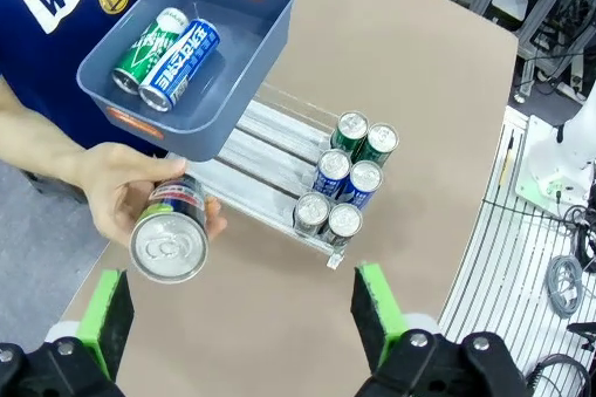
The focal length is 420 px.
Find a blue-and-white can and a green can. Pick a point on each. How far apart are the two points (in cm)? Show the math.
Blue-and-white can: pixel (162, 88), depth ≈ 52.2 cm
Green can: pixel (143, 55), depth ≈ 54.7 cm
Gap in the image plane ≈ 5.8 cm
Depth gap = 54.7 − 52.2 = 2.5 cm
Total distance = √(gap in the image plane² + depth gap²) = √(5.8² + 2.5²) = 6.3 cm
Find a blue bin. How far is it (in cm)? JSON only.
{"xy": [253, 22], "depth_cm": 63.3}
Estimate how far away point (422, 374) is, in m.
0.088
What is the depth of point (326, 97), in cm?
85.3
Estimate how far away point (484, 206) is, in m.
0.870
